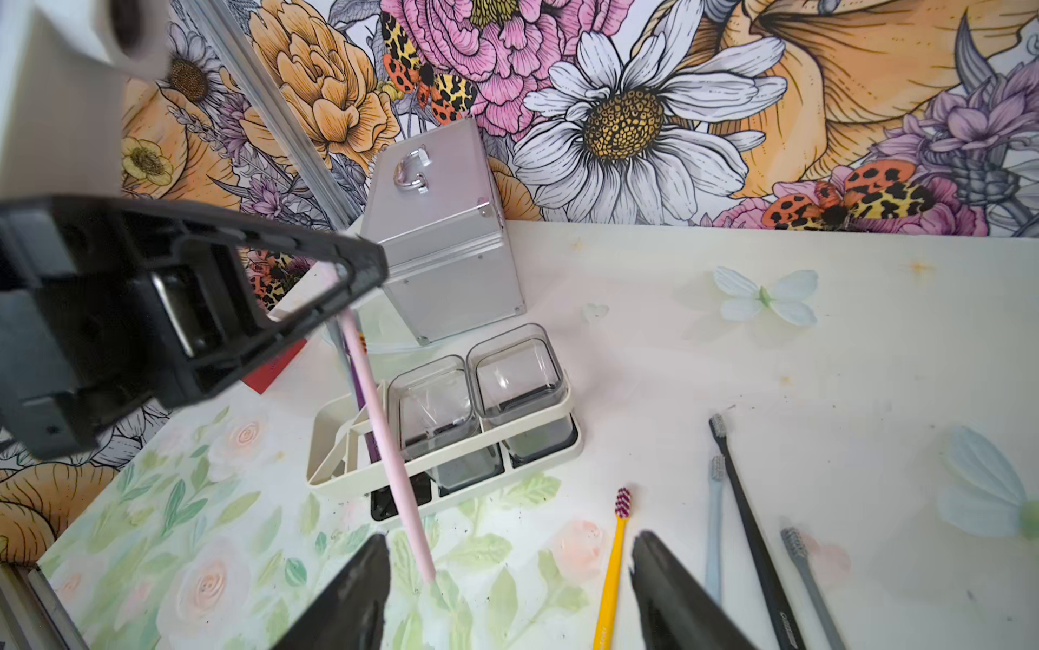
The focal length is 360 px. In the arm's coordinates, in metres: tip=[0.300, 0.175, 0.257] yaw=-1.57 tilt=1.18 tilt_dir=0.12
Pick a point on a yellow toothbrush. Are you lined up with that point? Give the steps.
Yellow toothbrush: at (607, 608)
Going straight down, the gripper lands at: (599, 626)
Gap right in the image: about 0.009 m
Gap up in the image: about 0.011 m
Image right, in the arm's axes = (cos(yaw), sin(yaw)) = (cos(-1.57), sin(-1.57)) = (0.001, -1.000)
Image up, in the arm's axes = (-sin(yaw), cos(yaw)) = (1.000, 0.001)
Move = gap right * image right + gap up * image up = 0.009 * (0.001, -1.000) + 0.011 * (1.000, 0.001) = (0.011, -0.009) m
Target = tip + move = (0.300, 0.175) + (0.011, -0.009) = (0.311, 0.166) m
Length of the move = sqrt(0.011^2 + (-0.009)^2) = 0.014 m
Lined up (within 0.02 m)? 0.014 < 0.02, so yes
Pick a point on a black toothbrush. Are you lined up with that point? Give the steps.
Black toothbrush: at (781, 615)
Going straight down, the gripper lands at: (599, 626)
Gap right in the image: about 0.127 m
Gap up in the image: about 0.005 m
Image right, in the arm's axes = (cos(yaw), sin(yaw)) = (cos(-1.57), sin(-1.57)) = (0.001, -1.000)
Image up, in the arm's axes = (-sin(yaw), cos(yaw)) = (1.000, 0.001)
Move = gap right * image right + gap up * image up = 0.127 * (0.001, -1.000) + 0.005 * (1.000, 0.001) = (0.005, -0.127) m
Target = tip + move = (0.300, 0.175) + (0.005, -0.127) = (0.305, 0.048) m
Length of the move = sqrt(0.005^2 + (-0.127)^2) = 0.127 m
Lined up (within 0.02 m)? 0.127 >= 0.02, so no
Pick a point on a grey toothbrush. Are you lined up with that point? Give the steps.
Grey toothbrush: at (791, 538)
Going straight down, the gripper lands at: (599, 626)
Gap right in the image: about 0.152 m
Gap up in the image: about 0.048 m
Image right, in the arm's axes = (cos(yaw), sin(yaw)) = (cos(-1.57), sin(-1.57)) = (0.001, -1.000)
Image up, in the arm's axes = (-sin(yaw), cos(yaw)) = (1.000, 0.001)
Move = gap right * image right + gap up * image up = 0.152 * (0.001, -1.000) + 0.048 * (1.000, 0.001) = (0.048, -0.152) m
Target = tip + move = (0.300, 0.175) + (0.048, -0.152) = (0.348, 0.023) m
Length of the move = sqrt(0.048^2 + (-0.152)^2) = 0.159 m
Lined up (within 0.02 m)? 0.159 >= 0.02, so no
